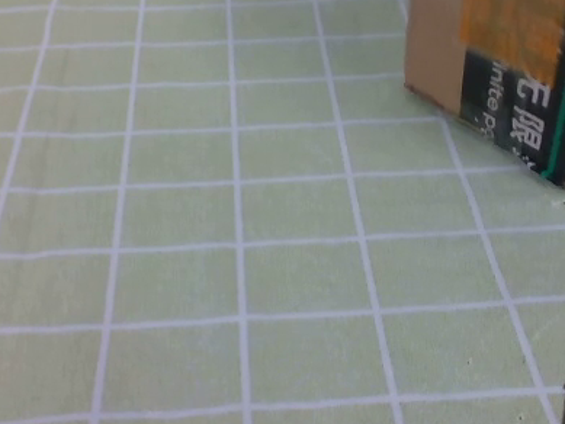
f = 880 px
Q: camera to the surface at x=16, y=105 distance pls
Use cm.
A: 43.5 centimeters
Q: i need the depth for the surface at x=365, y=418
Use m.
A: 0.286 meters
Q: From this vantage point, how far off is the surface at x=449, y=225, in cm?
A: 35.9 centimeters
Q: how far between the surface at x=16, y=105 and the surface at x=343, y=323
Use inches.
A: 8.4 inches
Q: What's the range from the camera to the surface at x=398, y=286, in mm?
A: 332 millimeters
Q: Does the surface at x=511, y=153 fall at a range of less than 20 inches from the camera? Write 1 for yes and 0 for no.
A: 1
